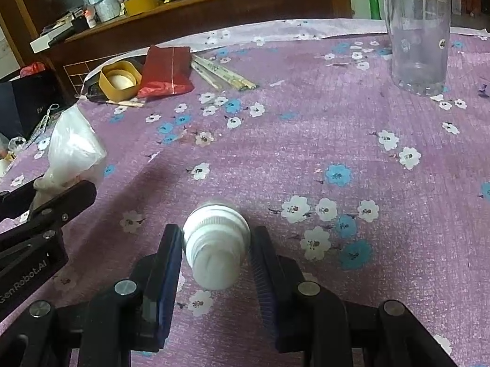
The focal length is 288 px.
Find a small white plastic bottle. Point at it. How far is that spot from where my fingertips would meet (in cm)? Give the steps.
Where the fingertips would meet: at (215, 237), depth ≈ 12.9 cm
Small white plastic bottle: at (216, 247), depth ≈ 11.1 cm
Ahead = object depth - fingertip depth = 11.1 - 12.9 = -1.8 cm
Right of the fingertips ≈ 0.0 cm
Down from the fingertips ≈ -0.1 cm
Straight-line distance = √(ahead² + right² + down²) = √((-1.8)² + 0.0² + (-0.1)²) = 1.8 cm
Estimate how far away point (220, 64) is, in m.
0.48
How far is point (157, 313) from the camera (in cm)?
7.3
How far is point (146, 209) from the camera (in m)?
0.26
